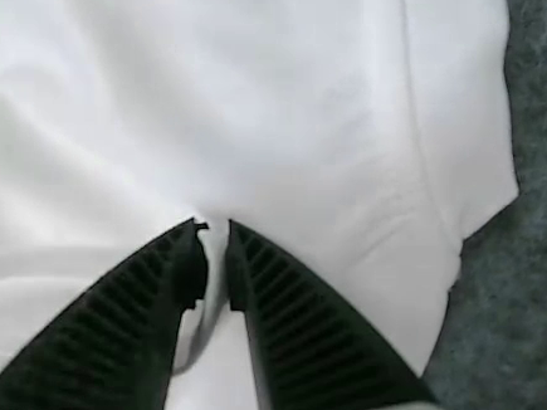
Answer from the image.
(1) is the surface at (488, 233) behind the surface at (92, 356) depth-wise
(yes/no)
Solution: yes
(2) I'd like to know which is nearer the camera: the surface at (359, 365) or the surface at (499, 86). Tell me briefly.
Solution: It's the surface at (359, 365).
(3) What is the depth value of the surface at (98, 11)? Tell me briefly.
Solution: Around 14.7 centimetres.
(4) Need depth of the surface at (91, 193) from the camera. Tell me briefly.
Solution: It's 14.9 centimetres away.
